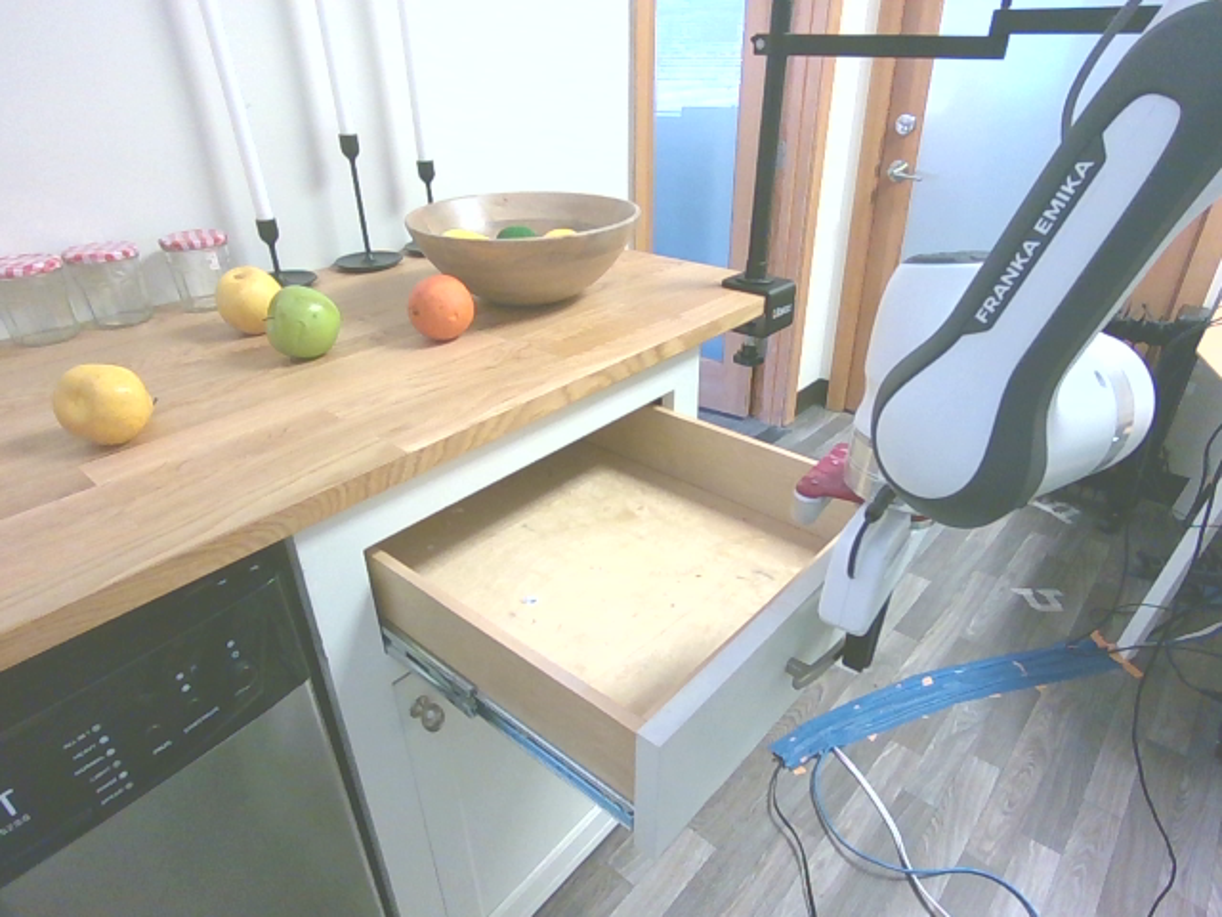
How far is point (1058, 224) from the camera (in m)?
0.35
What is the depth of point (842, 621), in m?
0.52
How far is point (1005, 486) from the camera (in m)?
0.38
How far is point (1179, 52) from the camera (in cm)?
31.1
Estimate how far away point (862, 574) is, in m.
0.51
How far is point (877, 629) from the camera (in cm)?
61.5
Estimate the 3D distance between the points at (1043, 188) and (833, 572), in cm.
26.8
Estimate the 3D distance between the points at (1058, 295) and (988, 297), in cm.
3.2
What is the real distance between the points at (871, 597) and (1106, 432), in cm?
18.2
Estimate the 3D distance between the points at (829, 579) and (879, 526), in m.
0.05
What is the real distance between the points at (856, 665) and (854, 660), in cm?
0.6
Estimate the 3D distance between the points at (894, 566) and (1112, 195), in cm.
30.1
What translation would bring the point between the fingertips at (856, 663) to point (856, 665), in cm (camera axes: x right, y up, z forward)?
-0.3, 0.1, -0.8
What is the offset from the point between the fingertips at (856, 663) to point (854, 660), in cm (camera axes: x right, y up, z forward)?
-0.5, 0.6, -1.0
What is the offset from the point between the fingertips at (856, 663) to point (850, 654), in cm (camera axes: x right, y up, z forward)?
-0.8, 1.1, -1.0
